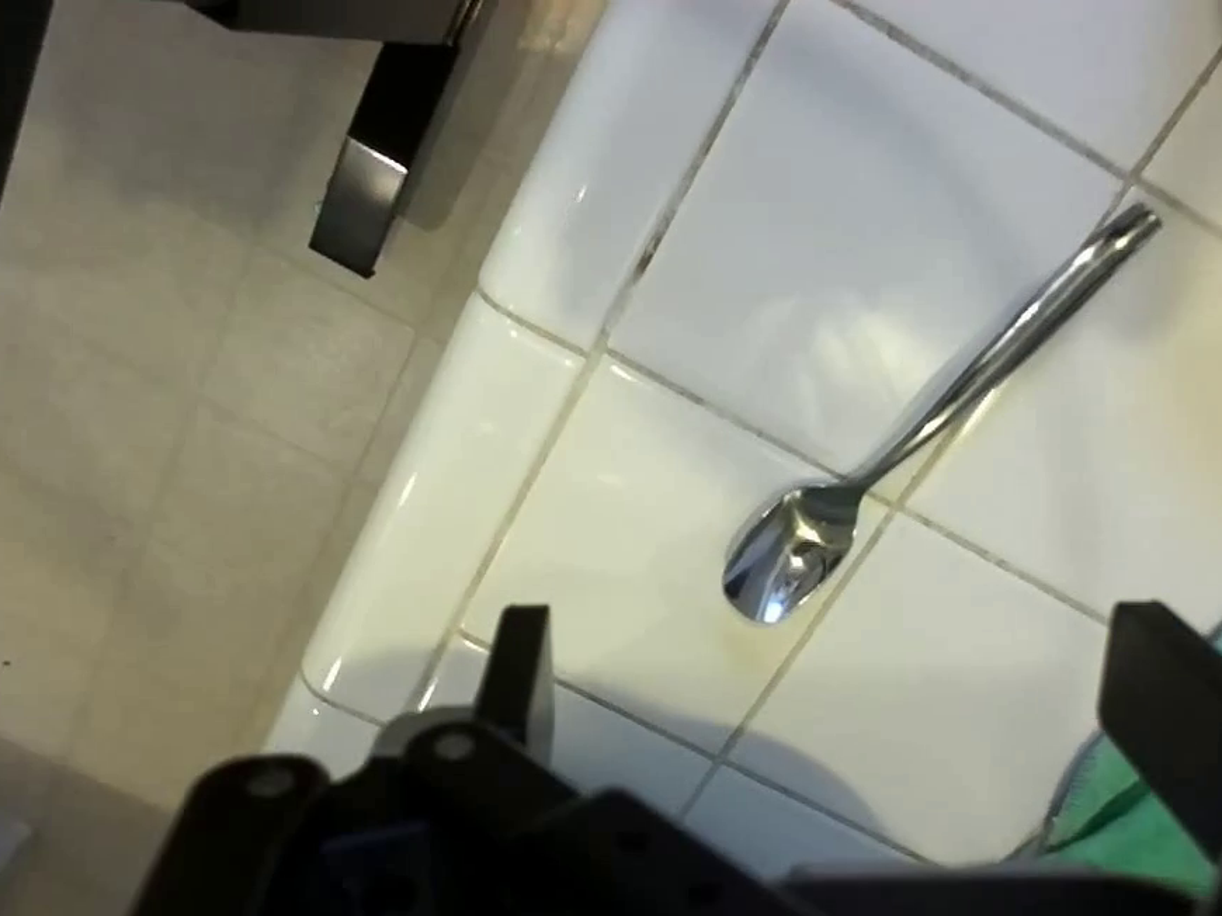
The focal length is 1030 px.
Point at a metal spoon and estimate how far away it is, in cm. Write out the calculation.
Pixel: (792, 545)
Endpoints: (731, 603), (1158, 219)
Apparent size = √((1158 − 731)² + (603 − 219)²) = 574 px
Physical size ≈ 16.3 cm
Distance from the camera = focal length × physical size ÷ apparent size = 1030 × 16.3 ÷ 574 = 29.2 cm
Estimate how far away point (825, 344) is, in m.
0.302
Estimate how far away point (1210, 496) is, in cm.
31.2
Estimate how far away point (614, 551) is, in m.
0.334
